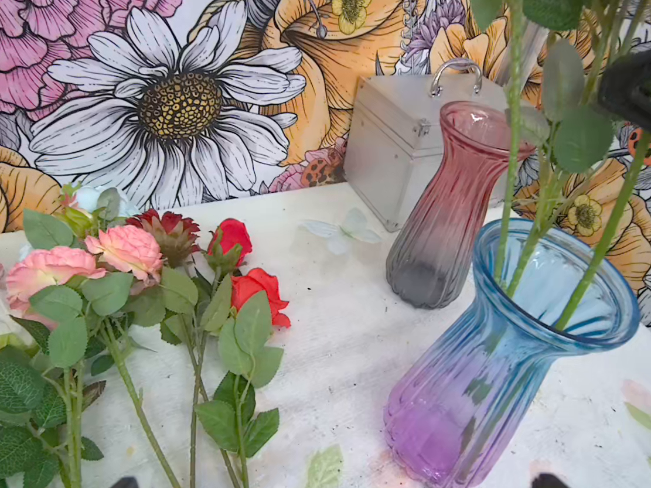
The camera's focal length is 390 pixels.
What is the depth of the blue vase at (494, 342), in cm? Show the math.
Physical size ≈ 22.6 cm
Opposite edges: (389, 443), (591, 249)
Apparent size = sqrt((591 - 389)^2 + (443 - 249)^2) = 280 px
Depth = focal length * physical size / apparent size = 390 * 22.6 / 280 = 31.5 cm
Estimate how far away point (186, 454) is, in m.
0.342
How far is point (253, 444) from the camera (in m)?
0.354
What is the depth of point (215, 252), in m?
0.465
